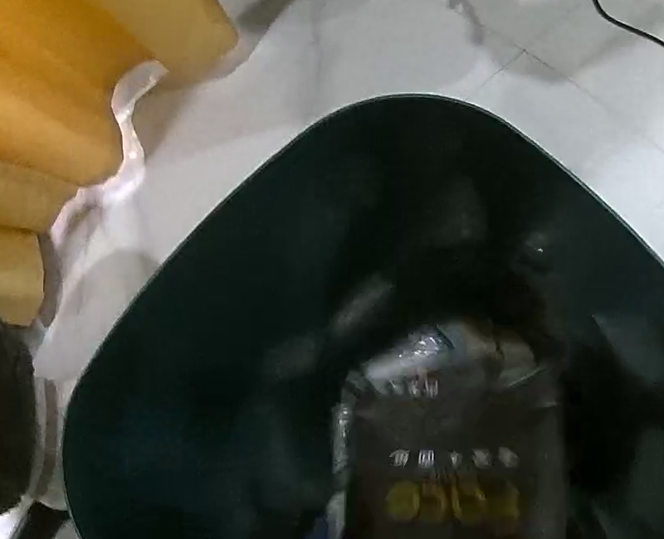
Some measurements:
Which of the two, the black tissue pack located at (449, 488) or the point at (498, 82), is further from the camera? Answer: I think the point at (498, 82).
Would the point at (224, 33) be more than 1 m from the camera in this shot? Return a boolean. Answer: False
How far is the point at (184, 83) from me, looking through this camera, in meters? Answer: That's 0.589 m.
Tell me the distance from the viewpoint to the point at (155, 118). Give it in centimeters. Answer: Depth: 59.2 cm.
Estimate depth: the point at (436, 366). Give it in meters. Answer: 0.101 m, roughly.
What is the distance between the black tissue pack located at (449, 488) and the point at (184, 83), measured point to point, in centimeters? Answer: They're about 60.8 cm apart.
